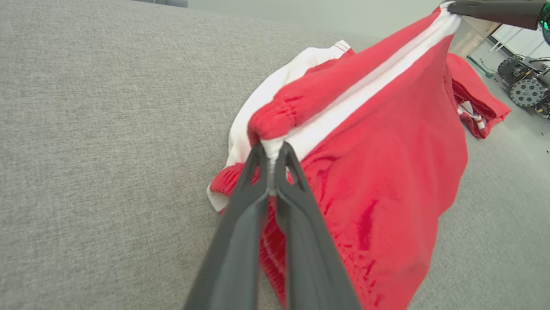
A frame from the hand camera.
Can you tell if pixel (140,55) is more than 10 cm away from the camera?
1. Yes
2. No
1
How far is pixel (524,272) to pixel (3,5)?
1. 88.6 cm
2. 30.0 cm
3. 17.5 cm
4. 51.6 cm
4
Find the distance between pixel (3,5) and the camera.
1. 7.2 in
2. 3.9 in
1
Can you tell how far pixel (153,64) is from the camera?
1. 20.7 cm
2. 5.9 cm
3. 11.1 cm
1
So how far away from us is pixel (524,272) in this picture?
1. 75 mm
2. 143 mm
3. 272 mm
3
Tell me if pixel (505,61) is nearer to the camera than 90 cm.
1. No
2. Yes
1
